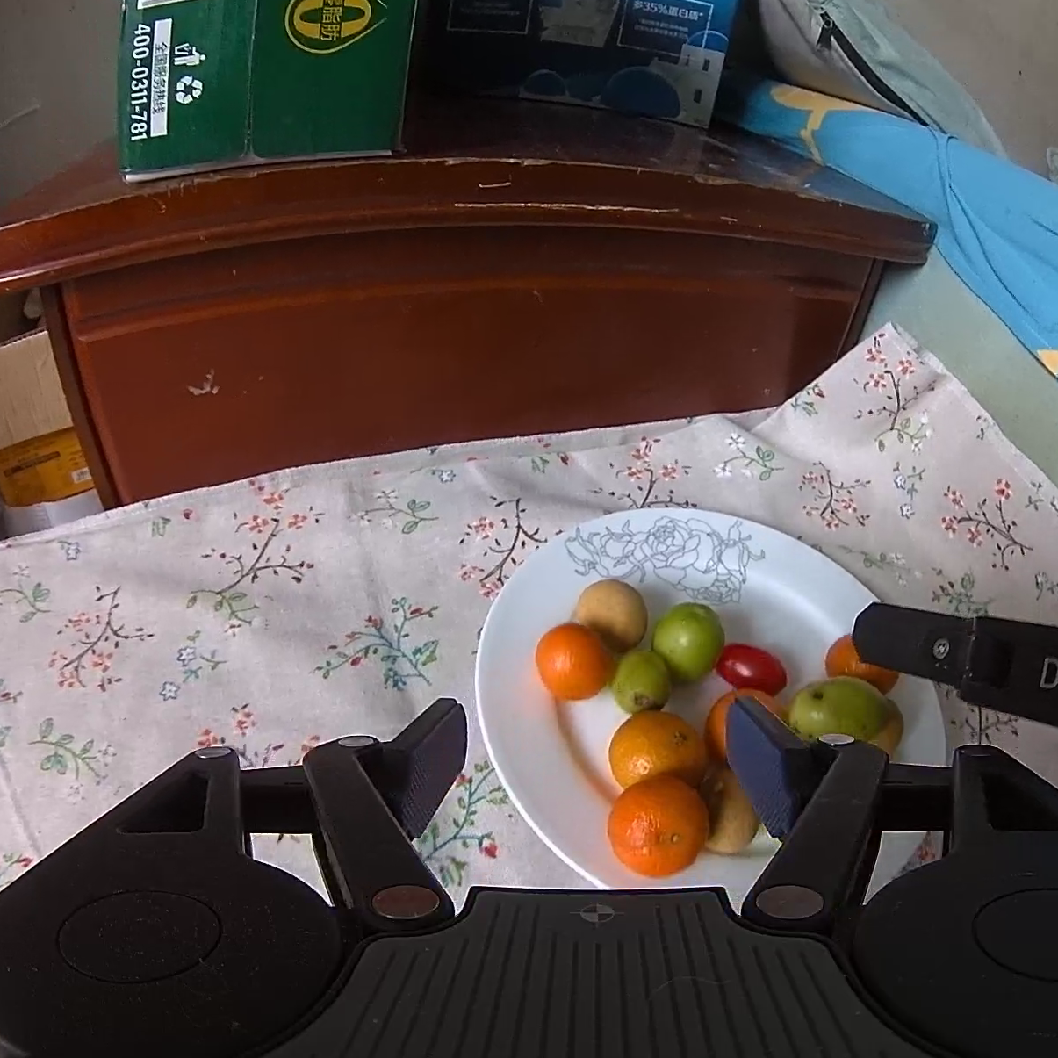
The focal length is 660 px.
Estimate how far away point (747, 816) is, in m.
0.211
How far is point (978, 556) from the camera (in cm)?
33.5
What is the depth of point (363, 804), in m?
0.081
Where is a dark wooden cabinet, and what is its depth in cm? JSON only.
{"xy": [457, 297], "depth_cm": 27.6}
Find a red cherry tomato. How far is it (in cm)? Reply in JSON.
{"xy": [750, 665], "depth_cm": 26.2}
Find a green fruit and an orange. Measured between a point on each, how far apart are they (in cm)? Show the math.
Green fruit: at (687, 639), depth ≈ 25.4 cm
Orange: at (572, 660), depth ≈ 23.9 cm
Difference across the image ≈ 4.5 cm
Depth difference = 25.4 - 23.9 = 1.5 cm
Total distance = √(difference across the image² + depth difference²) = √(4.5² + 1.5²) = 4.7 cm
